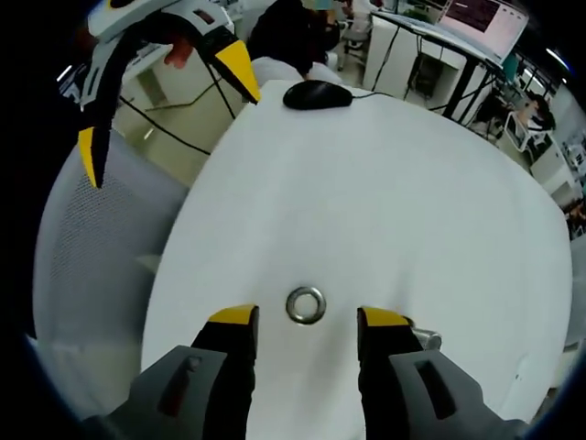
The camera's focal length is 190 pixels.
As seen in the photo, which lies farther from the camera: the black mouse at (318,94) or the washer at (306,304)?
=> the black mouse
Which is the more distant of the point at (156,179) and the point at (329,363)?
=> the point at (156,179)
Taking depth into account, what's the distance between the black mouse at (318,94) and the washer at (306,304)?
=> 0.280 metres
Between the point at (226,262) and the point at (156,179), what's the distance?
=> 0.135 metres
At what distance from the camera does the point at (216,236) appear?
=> 0.189 metres
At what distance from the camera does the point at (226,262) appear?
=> 0.179 metres
